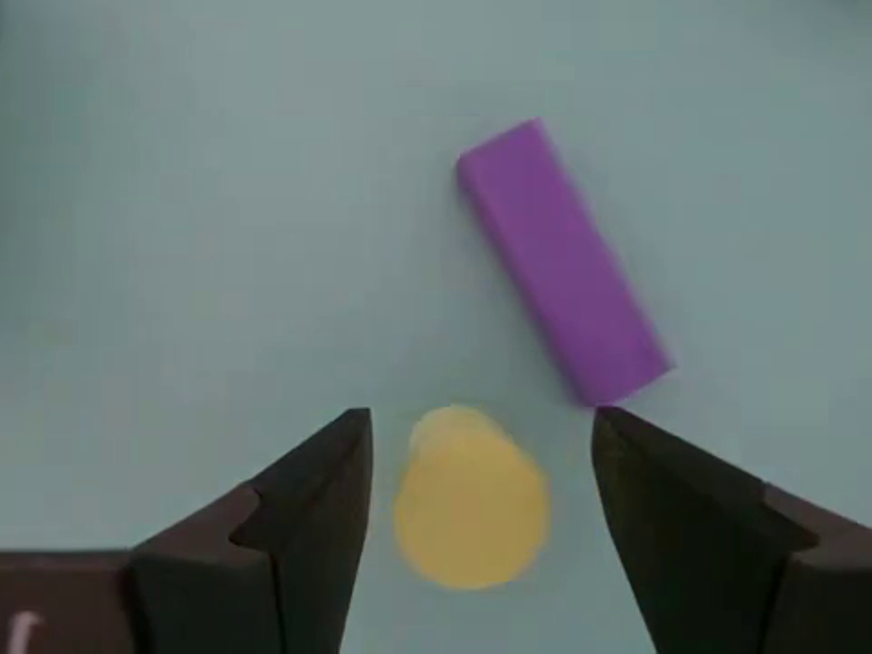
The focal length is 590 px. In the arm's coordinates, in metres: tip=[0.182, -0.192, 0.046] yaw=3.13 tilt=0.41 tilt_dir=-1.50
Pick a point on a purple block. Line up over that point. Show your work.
Purple block: at (562, 260)
Spot straight below the gripper: (470, 407)
Error right in the picture ≈ 0.024 m
Error up in the picture ≈ 0.037 m
Picture right, in the arm's axes = (cos(yaw), sin(yaw)) = (cos(3.13), sin(3.13)) = (-1.000, 0.012)
Picture up, in the arm's axes = (-sin(yaw), cos(yaw)) = (-0.012, -1.000)
Move = error right × picture right + error up × picture up = 0.024 × (-1.000, 0.012) + 0.037 × (-0.012, -1.000) = (-0.024, -0.037) m
New position = tip + move = (0.182, -0.192) + (-0.024, -0.037) = (0.158, -0.229) m
Distance to move = √((-0.024)² + (-0.037)²) = 0.044 m
Lined up before the move (within 0.02 m)? 0.044 ≥ 0.02, so no
